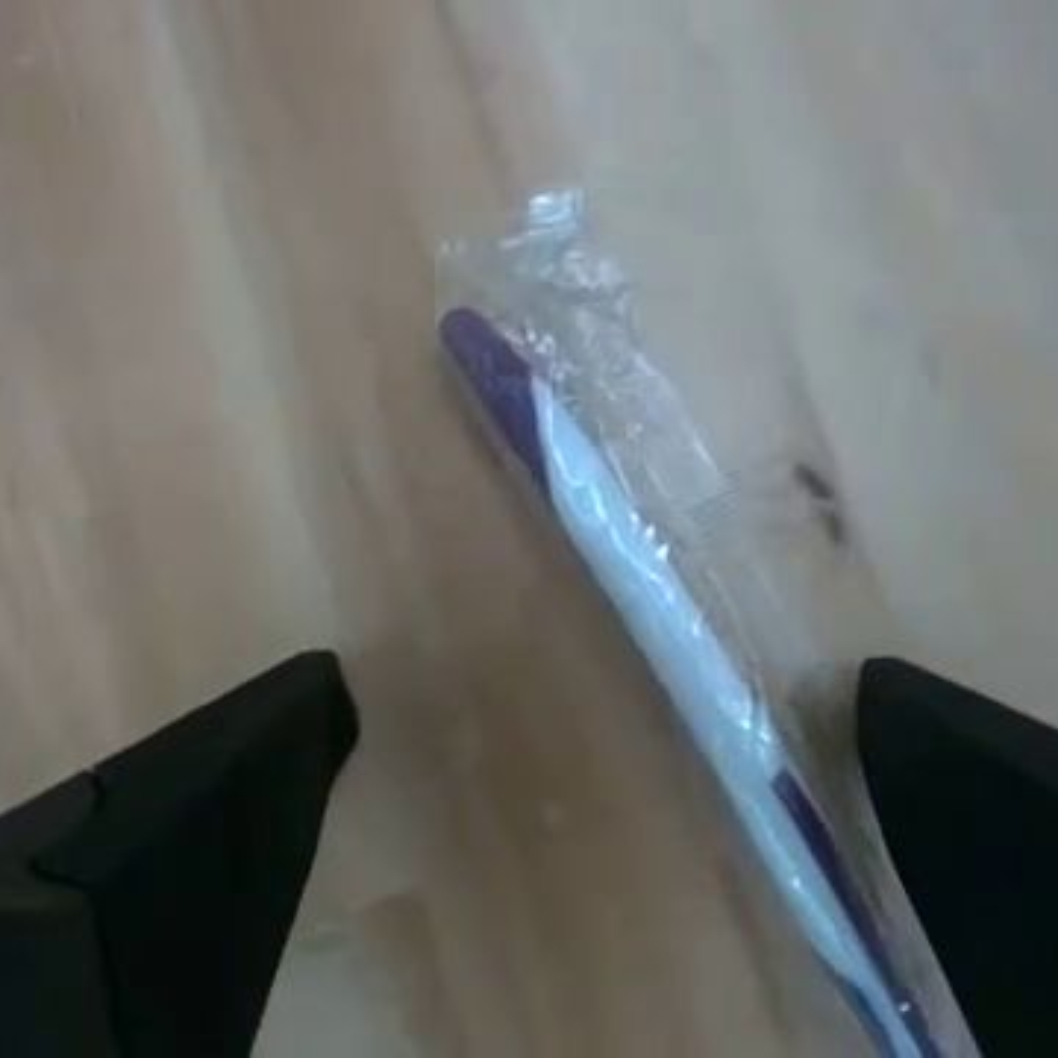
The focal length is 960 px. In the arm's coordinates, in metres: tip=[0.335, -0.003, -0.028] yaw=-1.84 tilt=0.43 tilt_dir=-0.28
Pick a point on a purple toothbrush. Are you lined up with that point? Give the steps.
Purple toothbrush: pixel (668, 636)
Spot straight below the gripper: (599, 696)
Error right in the image ≈ 0.005 m
Error up in the image ≈ 0.007 m
Image right, in the arm's axes = (cos(yaw), sin(yaw)) = (cos(-1.84), sin(-1.84)) = (-0.266, -0.964)
Image up, in the arm's axes = (-sin(yaw), cos(yaw)) = (0.964, -0.266)
Move = error right × image right + error up × image up = 0.005 × (-0.266, -0.964) + 0.007 × (0.964, -0.266) = (0.005, -0.007) m
Target = tip + move = (0.335, -0.003) + (0.005, -0.007) = (0.340, -0.010) m
Distance to move = √(0.005² + (-0.007)²) = 0.009 m
Lined up (within 0.02 m)? 0.009 < 0.02, so yes
